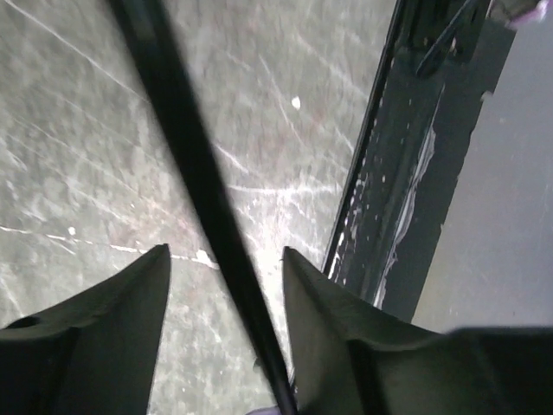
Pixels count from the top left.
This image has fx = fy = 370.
I'd like the distance from the camera to the surface at (199, 387). Answer: Around 40.3 cm.
Can you tell how far the surface at (383, 139) is from the camera? Answer: Around 39.5 cm.
Give me the depth of the surface at (278, 286). Answer: Around 40.1 cm.
Work out which of the surface at (350, 239) and the surface at (106, 233) is closer to the camera. Answer: The surface at (106, 233).
Checking: how far is the surface at (192, 293) from my camera right now? Answer: Around 37.7 cm.
